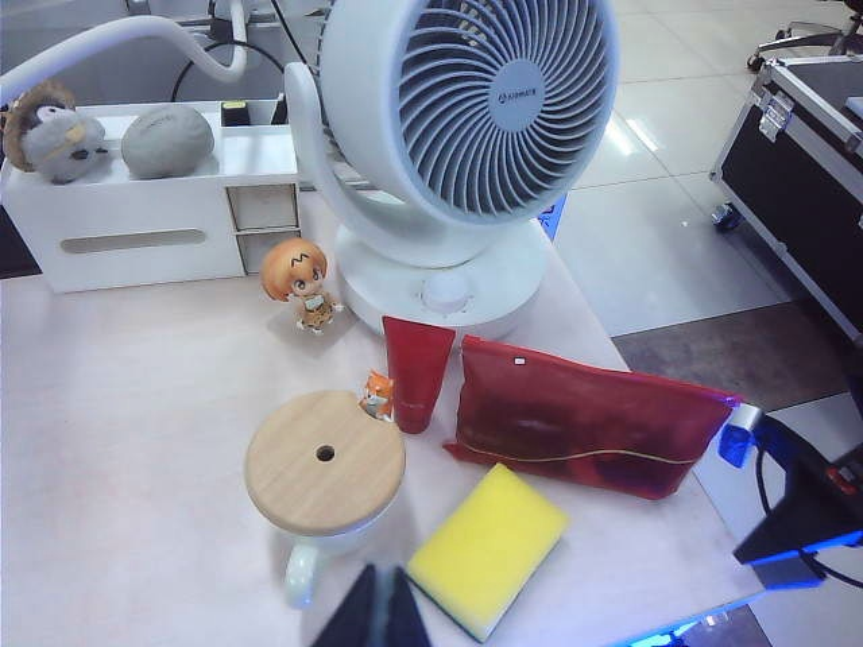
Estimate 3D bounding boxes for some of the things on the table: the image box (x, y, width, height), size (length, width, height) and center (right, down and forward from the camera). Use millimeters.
orange-haired anime figurine: [260, 237, 84, 97], [61, 31, 98], [-113, -23, 540] mm

